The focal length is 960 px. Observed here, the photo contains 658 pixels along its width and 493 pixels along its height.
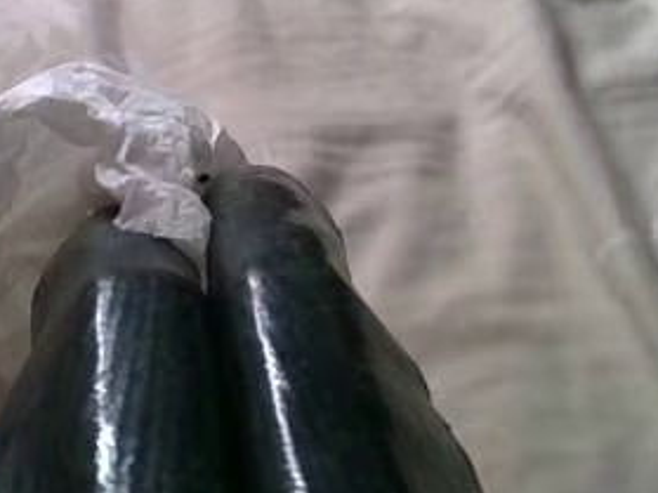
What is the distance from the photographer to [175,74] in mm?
461

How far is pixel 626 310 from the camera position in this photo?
35.5 centimetres

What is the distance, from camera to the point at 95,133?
91mm

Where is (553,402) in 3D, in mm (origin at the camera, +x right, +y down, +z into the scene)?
(72, 51, 329)

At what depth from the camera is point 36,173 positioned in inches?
3.67

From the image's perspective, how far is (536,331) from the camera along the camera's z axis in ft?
1.14

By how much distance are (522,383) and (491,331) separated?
0.077 ft

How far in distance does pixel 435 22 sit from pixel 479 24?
2.2 centimetres

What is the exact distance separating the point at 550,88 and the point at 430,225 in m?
0.10

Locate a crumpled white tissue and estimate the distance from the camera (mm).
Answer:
[48,189], 93 mm

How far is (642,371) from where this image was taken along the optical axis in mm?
337

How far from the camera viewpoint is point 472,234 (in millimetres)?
382

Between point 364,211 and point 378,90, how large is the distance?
0.08 m

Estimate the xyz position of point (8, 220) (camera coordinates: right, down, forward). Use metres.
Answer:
(-0.034, -0.003, 0.095)

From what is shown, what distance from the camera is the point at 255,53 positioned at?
0.47 metres
